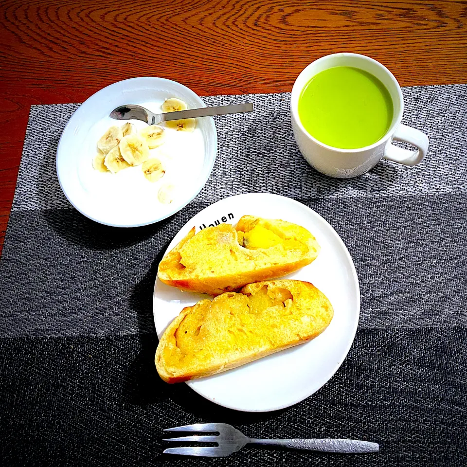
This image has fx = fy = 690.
[INFO] the golden brown toast crust at <241, 328> maximum length: 6 in
[INFO] required jaw opening for the golden brown toast crust at <241, 328>: 2 in
[INFO] distance from the stainless steel spoon at <177, 115> to the silver fork at <239, 440>: 11 in
[INFO] the white ceramic mug at <361, 154> aperture needed: 4 in
[INFO] the round white plate at <291, 362> width across: 7 in
